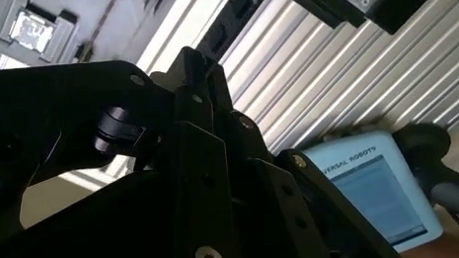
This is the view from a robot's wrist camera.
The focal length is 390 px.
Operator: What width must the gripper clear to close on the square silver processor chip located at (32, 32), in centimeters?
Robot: Close to 3.5 cm.
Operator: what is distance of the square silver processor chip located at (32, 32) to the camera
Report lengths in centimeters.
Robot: It's roughly 37.3 cm from the lens.
